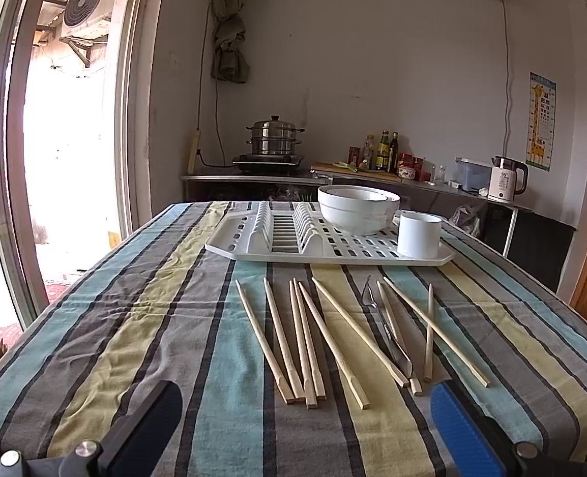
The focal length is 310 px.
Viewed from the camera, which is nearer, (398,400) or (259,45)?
(398,400)

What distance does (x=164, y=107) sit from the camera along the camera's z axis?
4.114ft

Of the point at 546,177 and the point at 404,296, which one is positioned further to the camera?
the point at 546,177

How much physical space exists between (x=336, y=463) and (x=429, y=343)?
0.157 m

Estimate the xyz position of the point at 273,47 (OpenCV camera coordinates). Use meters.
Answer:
(-0.130, -1.218, 1.709)

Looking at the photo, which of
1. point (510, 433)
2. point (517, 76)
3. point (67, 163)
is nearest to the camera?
point (510, 433)

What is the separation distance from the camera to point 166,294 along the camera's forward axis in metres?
0.333

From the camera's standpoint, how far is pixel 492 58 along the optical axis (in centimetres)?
149.3

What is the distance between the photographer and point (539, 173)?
1642mm

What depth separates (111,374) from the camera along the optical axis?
200mm

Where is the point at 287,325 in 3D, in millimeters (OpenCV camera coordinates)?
(-6, 81, 285)

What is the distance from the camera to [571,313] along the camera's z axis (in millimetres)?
330

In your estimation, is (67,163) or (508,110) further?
(67,163)

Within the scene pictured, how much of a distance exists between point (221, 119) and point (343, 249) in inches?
66.25

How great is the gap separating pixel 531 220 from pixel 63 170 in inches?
136.97

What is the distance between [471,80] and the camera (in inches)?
62.03

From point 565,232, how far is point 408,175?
1.198 m

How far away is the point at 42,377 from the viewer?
0.180 metres

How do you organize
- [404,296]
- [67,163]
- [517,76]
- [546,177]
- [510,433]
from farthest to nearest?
[67,163] → [546,177] → [517,76] → [404,296] → [510,433]

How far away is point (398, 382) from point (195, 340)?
0.571 ft

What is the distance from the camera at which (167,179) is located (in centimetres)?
139.1

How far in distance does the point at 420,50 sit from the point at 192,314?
2.029 m

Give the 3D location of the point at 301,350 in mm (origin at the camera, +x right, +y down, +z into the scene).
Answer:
(7, 92, 245)
